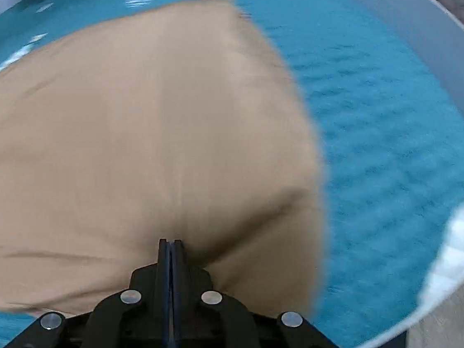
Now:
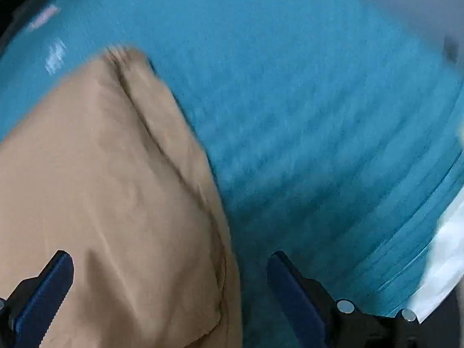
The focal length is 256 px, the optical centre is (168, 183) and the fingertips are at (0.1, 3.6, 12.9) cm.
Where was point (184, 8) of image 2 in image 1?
[288, 6]
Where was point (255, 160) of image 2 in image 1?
[337, 124]
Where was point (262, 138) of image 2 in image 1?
[339, 113]
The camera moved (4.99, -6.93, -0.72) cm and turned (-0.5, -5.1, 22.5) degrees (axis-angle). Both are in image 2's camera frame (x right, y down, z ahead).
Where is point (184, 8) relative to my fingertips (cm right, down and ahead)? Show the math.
In image 1: (288, 6)
Lens distortion: too large to triangulate
Estimated depth: about 21.5 cm
Right of the camera: about 1.7 cm
Down from the camera: about -17.8 cm
From the fingertips = (right, down, depth) - fingertips = (1.7, -17.8, 21.5) - (0.1, 3.6, 12.9) = (1.6, -21.4, 8.6) cm
Would closing now pinch that exact spot? no
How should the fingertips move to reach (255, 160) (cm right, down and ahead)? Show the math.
In image 1: (337, 124)
Lens distortion: too large to triangulate
Estimated depth: about 13.8 cm
Right of the camera: about 4.9 cm
Down from the camera: about -1.3 cm
From the fingertips = (right, down, depth) - fingertips = (4.9, -1.3, 13.8) - (0.1, 3.6, 12.9) = (4.8, -4.9, 0.9) cm
Would closing now pinch that exact spot? no
